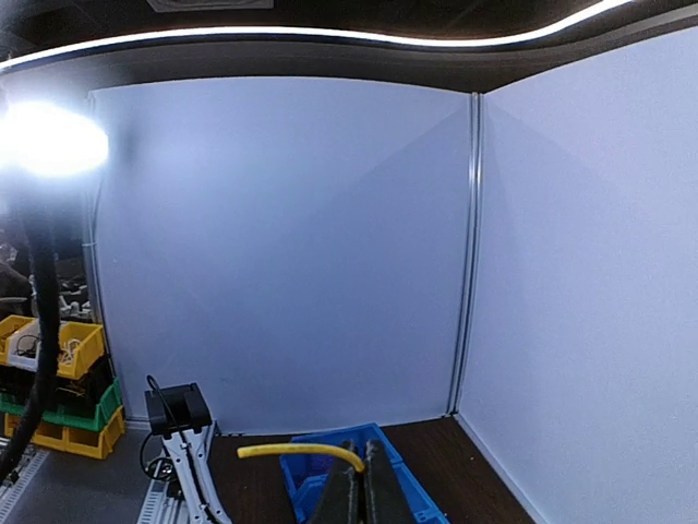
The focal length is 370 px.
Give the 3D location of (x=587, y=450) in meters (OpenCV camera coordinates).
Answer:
(0.436, 0.357, 0.534)

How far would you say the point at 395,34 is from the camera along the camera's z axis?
268.8cm

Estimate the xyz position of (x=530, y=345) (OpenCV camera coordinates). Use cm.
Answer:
(39.1, 19.0, 74.4)

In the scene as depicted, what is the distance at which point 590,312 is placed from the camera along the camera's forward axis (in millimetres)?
570

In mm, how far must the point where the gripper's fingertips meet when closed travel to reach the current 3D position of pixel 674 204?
564

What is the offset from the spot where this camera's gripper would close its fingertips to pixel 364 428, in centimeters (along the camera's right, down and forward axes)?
(2.3, 34.4, 72.2)

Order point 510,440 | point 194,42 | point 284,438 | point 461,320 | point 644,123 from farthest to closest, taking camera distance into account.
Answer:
1. point 194,42
2. point 461,320
3. point 284,438
4. point 510,440
5. point 644,123

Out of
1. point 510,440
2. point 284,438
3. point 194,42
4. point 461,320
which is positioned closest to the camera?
point 510,440

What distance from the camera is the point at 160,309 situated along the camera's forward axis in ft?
2.831

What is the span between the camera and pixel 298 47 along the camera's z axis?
2.846 m

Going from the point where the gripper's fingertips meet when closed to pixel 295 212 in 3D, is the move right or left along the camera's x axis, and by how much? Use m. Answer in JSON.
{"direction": "left", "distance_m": 0.145}

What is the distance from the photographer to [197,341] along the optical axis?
2.946 feet

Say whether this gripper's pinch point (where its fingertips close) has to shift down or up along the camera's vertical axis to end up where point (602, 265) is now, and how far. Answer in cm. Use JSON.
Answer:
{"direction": "up", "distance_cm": 4.4}

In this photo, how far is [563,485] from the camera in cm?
57.6

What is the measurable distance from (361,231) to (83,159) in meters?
0.680

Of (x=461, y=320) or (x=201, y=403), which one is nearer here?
(x=201, y=403)

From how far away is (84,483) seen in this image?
1.979 ft

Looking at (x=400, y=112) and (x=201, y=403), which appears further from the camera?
(x=400, y=112)

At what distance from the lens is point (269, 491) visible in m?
0.712

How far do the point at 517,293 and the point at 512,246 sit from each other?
111 millimetres

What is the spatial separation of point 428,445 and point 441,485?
0.157 metres

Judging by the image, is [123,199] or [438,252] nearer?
[123,199]

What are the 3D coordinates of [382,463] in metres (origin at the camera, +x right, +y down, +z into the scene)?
(0.006, 0.047, 0.077)

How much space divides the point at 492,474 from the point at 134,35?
3.320 meters

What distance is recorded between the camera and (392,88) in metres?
0.867

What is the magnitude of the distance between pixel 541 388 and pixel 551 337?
4.56 inches

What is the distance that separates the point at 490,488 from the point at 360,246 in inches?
26.95
